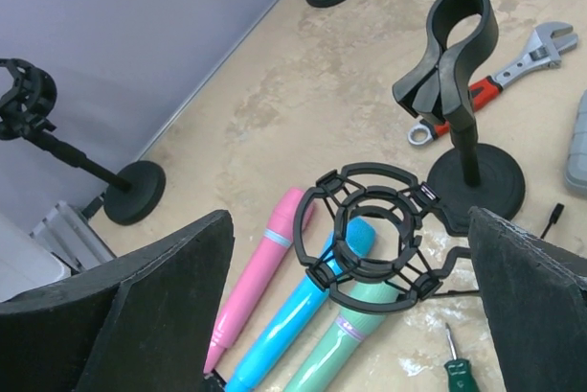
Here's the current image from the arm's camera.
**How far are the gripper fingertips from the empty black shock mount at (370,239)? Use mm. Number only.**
326

